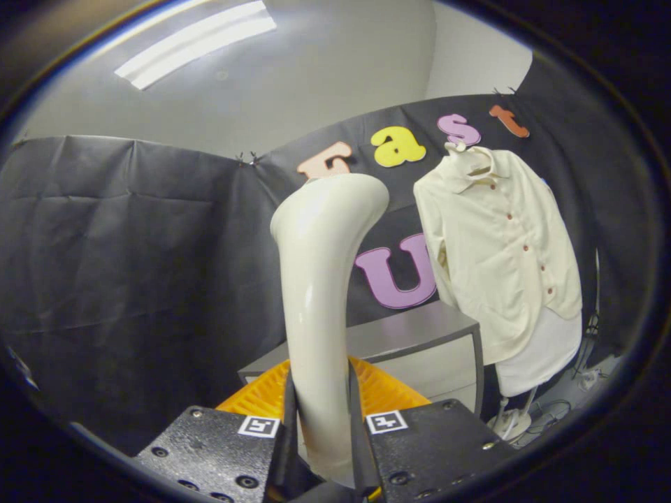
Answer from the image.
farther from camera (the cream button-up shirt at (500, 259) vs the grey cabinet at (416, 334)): The cream button-up shirt
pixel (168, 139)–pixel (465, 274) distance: 2.314m
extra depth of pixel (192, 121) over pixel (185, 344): 0.935m
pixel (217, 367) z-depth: 0.476m
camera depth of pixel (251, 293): 0.702m
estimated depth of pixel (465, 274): 0.472m
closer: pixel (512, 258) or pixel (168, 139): Pixel (512, 258)
